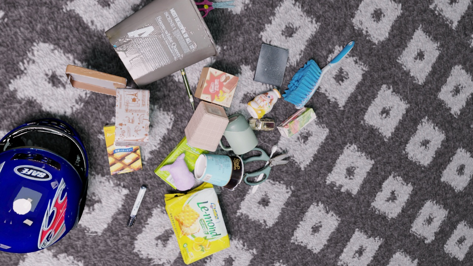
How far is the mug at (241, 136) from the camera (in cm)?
104.4
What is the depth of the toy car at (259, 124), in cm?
108.6
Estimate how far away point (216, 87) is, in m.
0.954
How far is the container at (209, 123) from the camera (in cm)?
97.7
